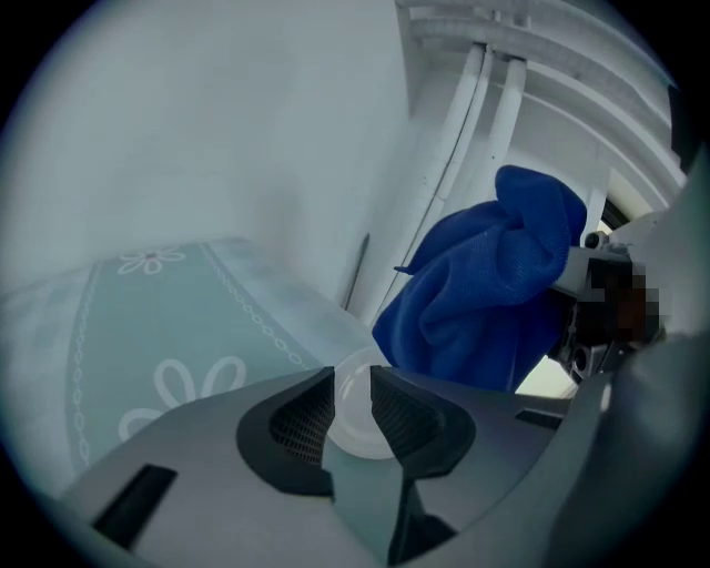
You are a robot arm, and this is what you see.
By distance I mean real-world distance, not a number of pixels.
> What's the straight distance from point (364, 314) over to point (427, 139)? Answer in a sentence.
The Euclidean distance from point (364, 314) to point (427, 139) measures 104 centimeters.
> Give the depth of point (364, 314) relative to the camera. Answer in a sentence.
Measured from the camera, point (364, 314) is 92 centimeters away.
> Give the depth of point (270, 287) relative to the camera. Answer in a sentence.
Judging by eye, point (270, 287) is 28 centimeters from the camera.
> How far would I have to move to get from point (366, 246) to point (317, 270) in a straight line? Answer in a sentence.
Point (366, 246) and point (317, 270) sit about 37 centimeters from each other.
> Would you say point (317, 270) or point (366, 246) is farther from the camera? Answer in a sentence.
In terms of distance to the camera, between point (317, 270) and point (366, 246) the larger belongs to point (366, 246).
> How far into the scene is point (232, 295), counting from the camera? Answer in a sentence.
The distance between the lens and point (232, 295) is 23 centimeters.
